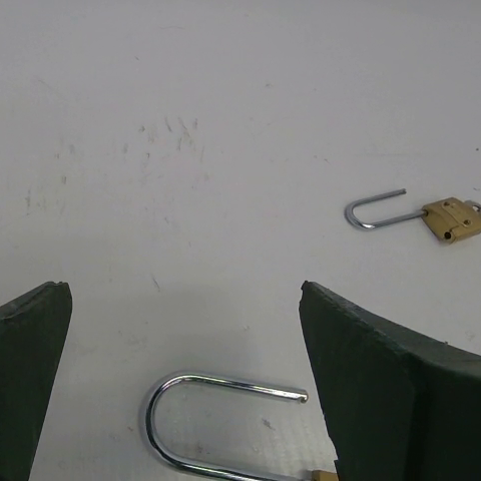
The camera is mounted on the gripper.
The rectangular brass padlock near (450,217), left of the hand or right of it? right
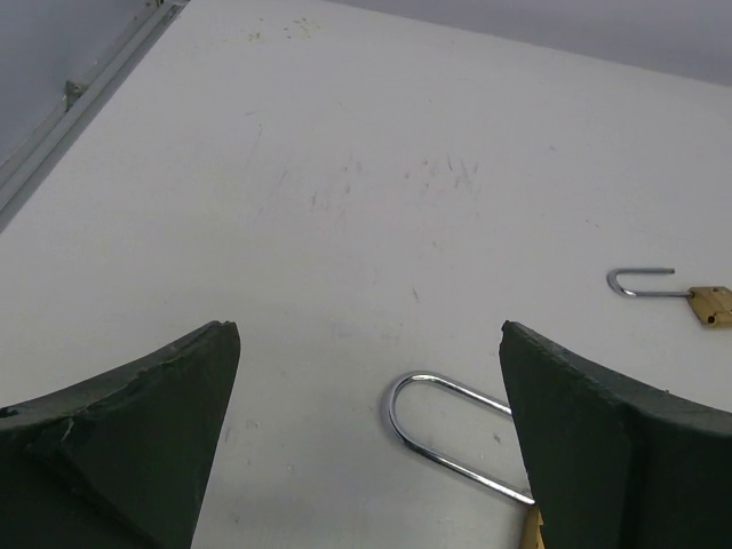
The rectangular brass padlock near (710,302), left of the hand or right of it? right
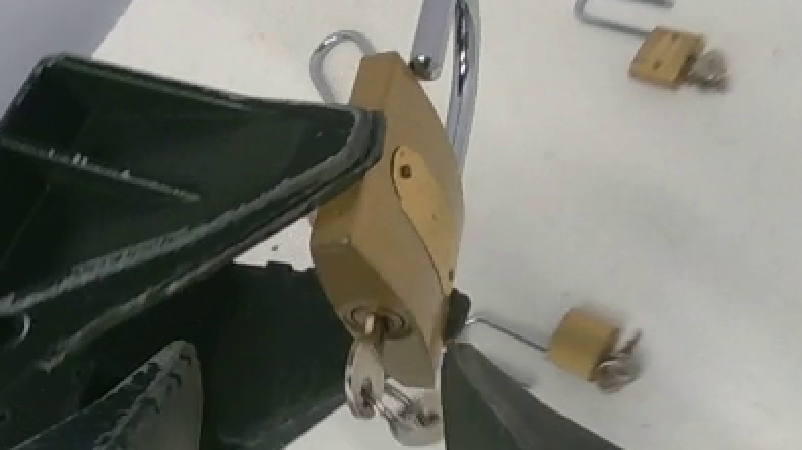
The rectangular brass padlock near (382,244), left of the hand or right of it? right
